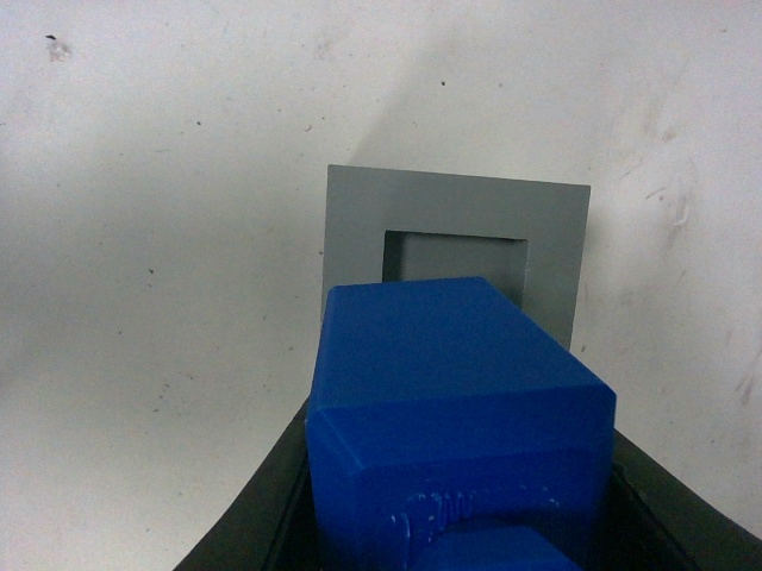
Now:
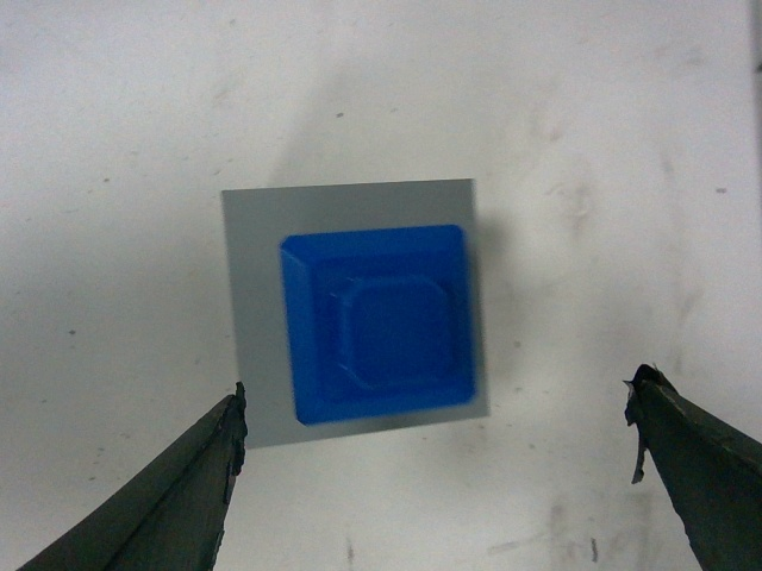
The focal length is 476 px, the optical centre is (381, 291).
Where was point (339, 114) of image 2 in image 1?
[443, 83]
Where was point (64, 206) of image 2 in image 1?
[156, 145]
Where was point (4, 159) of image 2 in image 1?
[103, 90]
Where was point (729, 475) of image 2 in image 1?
on the gripper
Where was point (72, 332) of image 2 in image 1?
[150, 271]
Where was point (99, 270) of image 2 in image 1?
[182, 214]
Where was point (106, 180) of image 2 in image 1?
[199, 123]
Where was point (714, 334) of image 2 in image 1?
out of view
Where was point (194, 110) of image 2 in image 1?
[295, 59]
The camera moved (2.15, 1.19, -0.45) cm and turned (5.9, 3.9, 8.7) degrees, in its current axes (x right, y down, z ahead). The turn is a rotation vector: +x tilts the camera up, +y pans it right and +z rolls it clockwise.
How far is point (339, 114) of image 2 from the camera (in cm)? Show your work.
Same point in image 1: (443, 83)
Lens distortion: small
Corrected for the turn = (443, 83) rotated by (-5.9, -3.9, -8.7) degrees = (382, 135)
Shift in x = 382 − 339 = 43 px
Pixels from centre = 382 − 381 = 1 px
Depth = (focal length × move right − pixels from centre × move ahead) ÷ shift = (476 × 2.15 − 1 × (-0.45)) ÷ 43 = (1023.4 − (-0.45)) ÷ 43 = 1023.85 ÷ 43 = 23.8 cm
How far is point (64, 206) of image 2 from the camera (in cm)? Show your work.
Same point in image 1: (156, 145)
Lens distortion: small
Corrected for the turn = (156, 145) rotated by (-5.9, -3.9, -8.7) degrees = (104, 231)
Shift in x = 104 − 64 = 40 px
Pixels from centre = 104 − 381 = -277 px
Depth = (focal length × move right − pixels from centre × move ahead) ÷ shift = (476 × 2.15 − (-277) × (-0.45)) ÷ 40 = (1023.4 − 124.65) ÷ 40 = 898.75 ÷ 40 = 22.5 cm
